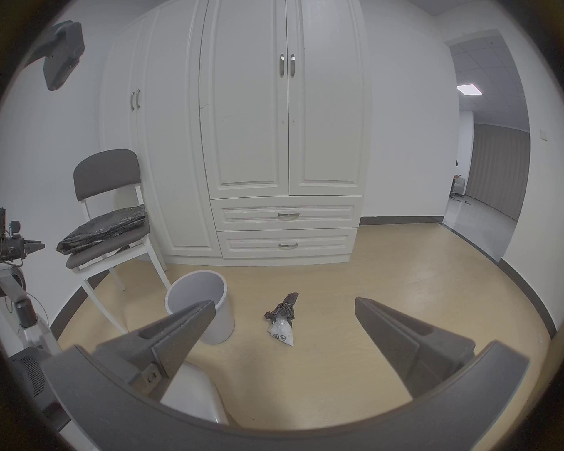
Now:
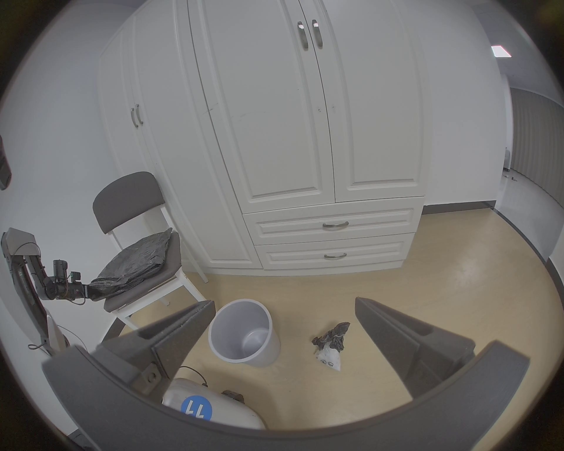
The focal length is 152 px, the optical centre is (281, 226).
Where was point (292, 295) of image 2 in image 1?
[248, 281]
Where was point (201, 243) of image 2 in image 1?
[166, 227]
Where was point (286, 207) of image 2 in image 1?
[248, 196]
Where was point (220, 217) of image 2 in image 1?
[190, 201]
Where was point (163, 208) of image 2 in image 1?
[138, 187]
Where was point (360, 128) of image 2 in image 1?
[312, 138]
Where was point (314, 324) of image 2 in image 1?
[268, 305]
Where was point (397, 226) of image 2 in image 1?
[341, 221]
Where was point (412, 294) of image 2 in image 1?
[359, 283]
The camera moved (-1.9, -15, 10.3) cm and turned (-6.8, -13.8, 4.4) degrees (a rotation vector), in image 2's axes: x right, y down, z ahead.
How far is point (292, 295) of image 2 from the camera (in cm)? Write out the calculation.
In image 1: (248, 281)
Lens distortion: small
Without the rotation = (248, 281) rotated by (6.8, 13.8, -4.4) degrees = (289, 261)
Shift in y = 261 - 295 = -34 px
Pixels from centre = 261 - 226 = 35 px
Depth = (focal length * move down - pixels from centre * move ahead) / shift = (152 * (-15) - 35 * 10.3) / (-34) = (-2280 - 360.5) / (-34) = -2640.5 / (-34) = 77.7 cm
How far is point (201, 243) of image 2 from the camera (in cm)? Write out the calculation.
In image 1: (166, 227)
Lens distortion: too large to triangulate
Depth: about 83.3 cm
